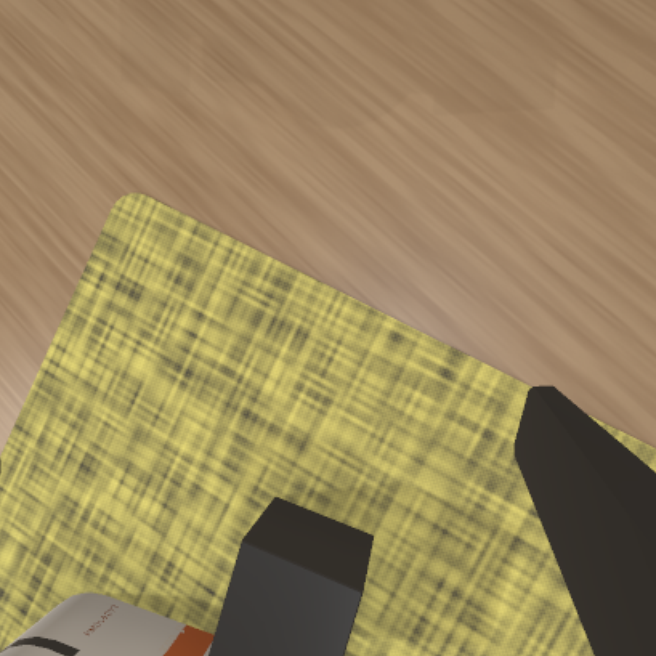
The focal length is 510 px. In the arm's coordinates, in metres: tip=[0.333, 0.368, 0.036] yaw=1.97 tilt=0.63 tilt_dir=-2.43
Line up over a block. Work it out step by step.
Block: at (292, 602)
Where the gripper would land if it went straight down: (349, 359)
Gap right in the picture: about -0.017 m
Gap up in the picture: about -0.082 m
Picture right, in the arm's axes = (cos(yaw), sin(yaw)) = (cos(1.97), sin(1.97)) = (-0.389, 0.921)
Picture up, in the arm's axes = (-sin(yaw), cos(yaw)) = (-0.921, -0.389)
Move = gap right * picture right + gap up * picture up = -0.017 * (-0.389, 0.921) + (-0.082) * (-0.921, -0.389) = (0.082, 0.016) m
Goal = tip + move = (0.333, 0.368) + (0.082, 0.016) = (0.415, 0.384) m
Length of the move = sqrt(0.082^2 + 0.016^2) = 0.084 m
Lined up before the move (within 0.02 m)? 0.084 >= 0.02, so no
